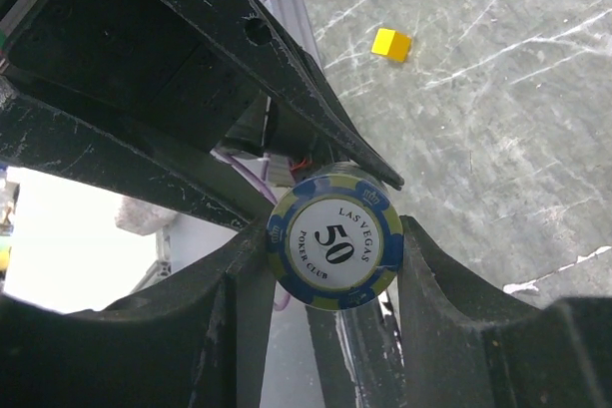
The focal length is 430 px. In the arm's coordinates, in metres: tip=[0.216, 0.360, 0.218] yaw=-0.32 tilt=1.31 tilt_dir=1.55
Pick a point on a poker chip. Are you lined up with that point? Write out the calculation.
Poker chip: at (333, 247)
Spot straight below the gripper: (584, 261)
Error right in the picture ≈ 0.016 m, ignoring height (the point only appears left of the landing spot because of the viewpoint)
Error up in the picture ≈ -0.011 m, ignoring height (the point only appears above the landing spot because of the viewpoint)
Picture right, in the arm's axes = (cos(yaw), sin(yaw)) = (cos(-0.32), sin(-0.32)) = (0.949, -0.315)
Picture up, in the arm's axes = (-sin(yaw), cos(yaw)) = (0.315, 0.949)
Move = error right × picture right + error up × picture up = 0.016 × (0.949, -0.315) + (-0.011) × (0.315, 0.949) = (0.012, -0.015) m
Goal = tip + move = (0.216, 0.360) + (0.012, -0.015) = (0.228, 0.345) m
Length of the move = √(0.012² + (-0.015)²) = 0.019 m
Lined up (within 0.02 m)? 0.019 < 0.02, so yes
